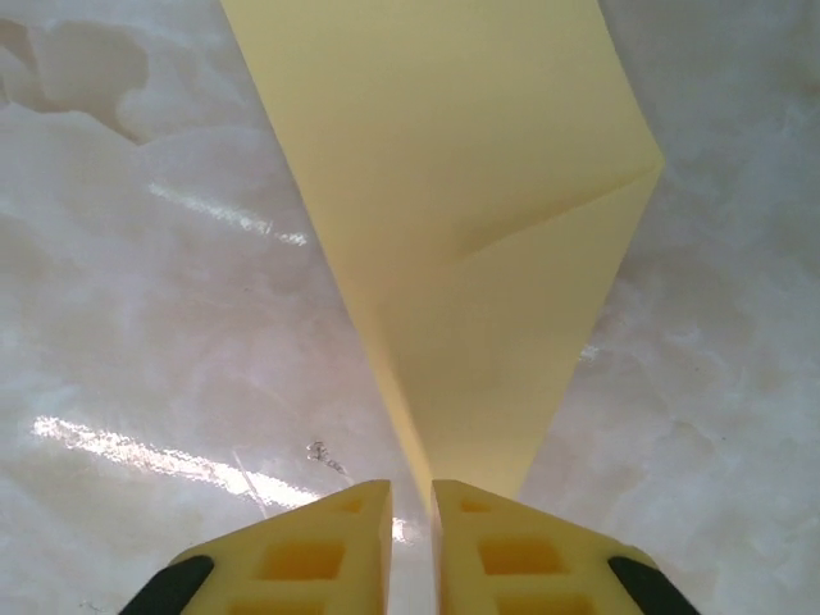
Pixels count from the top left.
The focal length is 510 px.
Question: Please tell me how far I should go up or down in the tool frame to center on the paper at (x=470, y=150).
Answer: 0.051 m up

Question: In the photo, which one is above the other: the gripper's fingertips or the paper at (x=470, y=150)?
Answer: the paper at (x=470, y=150)

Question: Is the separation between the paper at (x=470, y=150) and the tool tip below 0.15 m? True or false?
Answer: true

